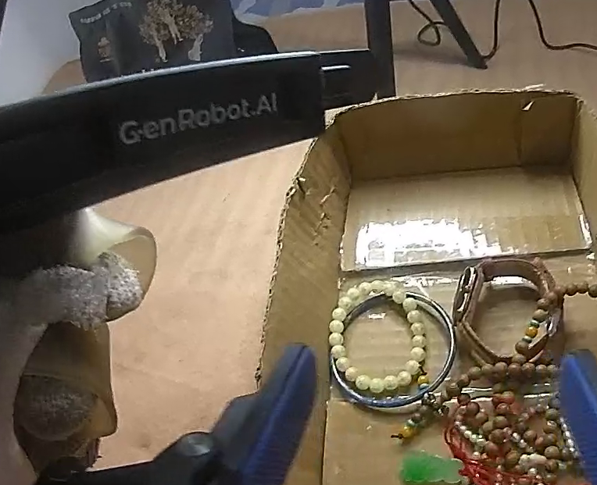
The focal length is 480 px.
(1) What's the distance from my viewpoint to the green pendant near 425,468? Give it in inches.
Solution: Estimated at 8.1 in.
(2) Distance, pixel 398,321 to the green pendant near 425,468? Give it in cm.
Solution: I'd say 8.8 cm.
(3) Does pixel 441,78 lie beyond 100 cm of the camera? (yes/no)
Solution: No
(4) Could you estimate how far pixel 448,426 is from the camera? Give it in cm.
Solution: Close to 21.4 cm.
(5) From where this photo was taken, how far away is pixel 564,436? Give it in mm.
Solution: It's 185 mm away.
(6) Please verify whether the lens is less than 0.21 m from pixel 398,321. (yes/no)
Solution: No
